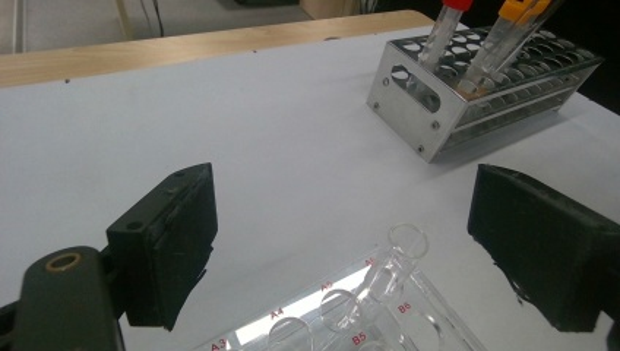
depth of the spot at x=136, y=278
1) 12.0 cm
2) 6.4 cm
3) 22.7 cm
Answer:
2) 6.4 cm
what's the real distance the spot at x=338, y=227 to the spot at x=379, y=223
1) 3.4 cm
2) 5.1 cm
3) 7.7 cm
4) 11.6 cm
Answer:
1) 3.4 cm
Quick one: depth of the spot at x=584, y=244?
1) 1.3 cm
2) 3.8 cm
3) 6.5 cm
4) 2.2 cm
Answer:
3) 6.5 cm
